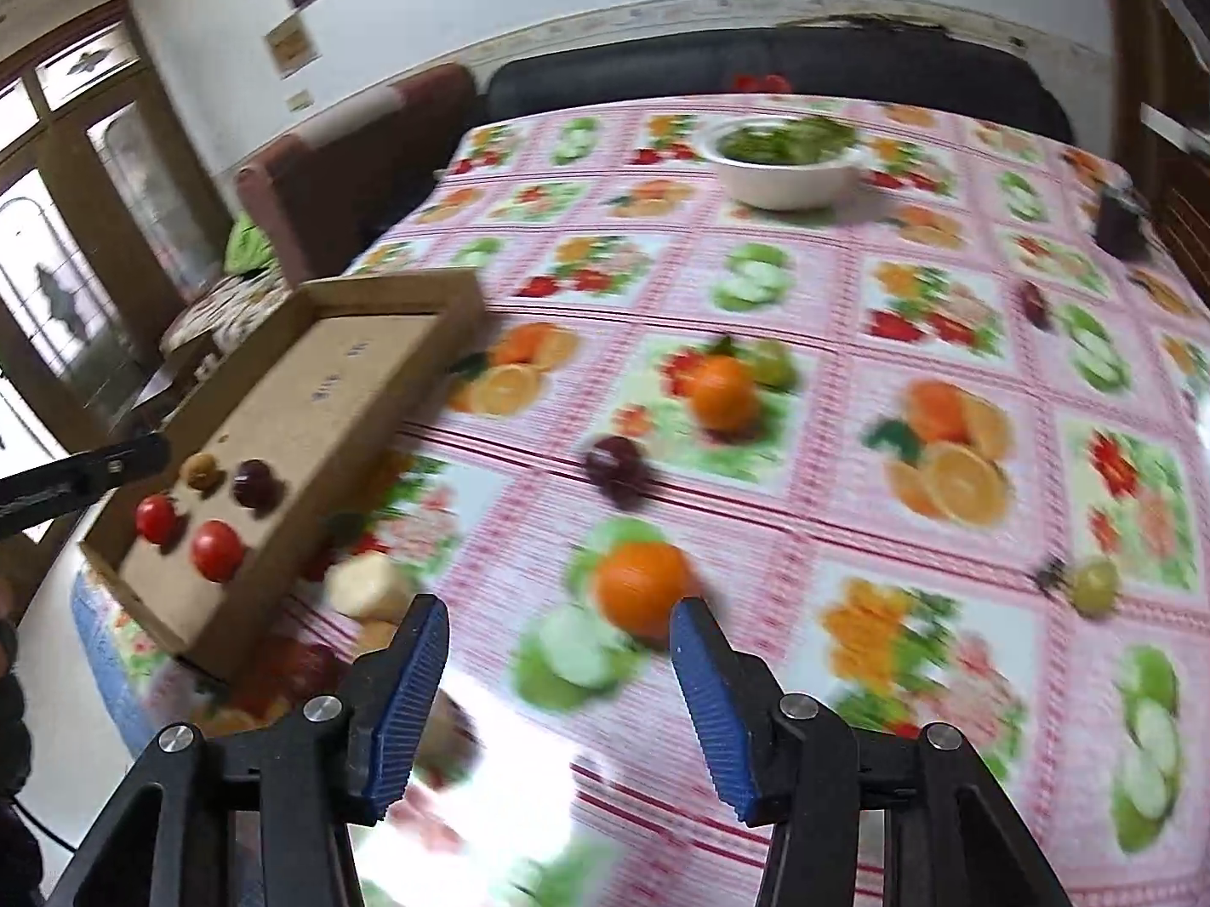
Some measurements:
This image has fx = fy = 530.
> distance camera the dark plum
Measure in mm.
Around 216 mm.
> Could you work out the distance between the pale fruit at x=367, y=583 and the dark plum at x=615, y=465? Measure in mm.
Straight line: 112 mm.
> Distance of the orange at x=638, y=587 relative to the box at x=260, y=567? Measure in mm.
I get 169 mm.
